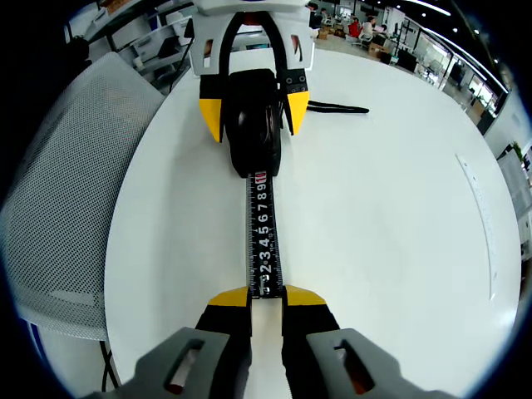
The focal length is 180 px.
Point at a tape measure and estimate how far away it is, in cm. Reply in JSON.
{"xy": [264, 273], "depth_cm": 11.9}
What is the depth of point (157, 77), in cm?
108.0
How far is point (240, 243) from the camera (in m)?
0.141
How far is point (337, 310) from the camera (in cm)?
11.3
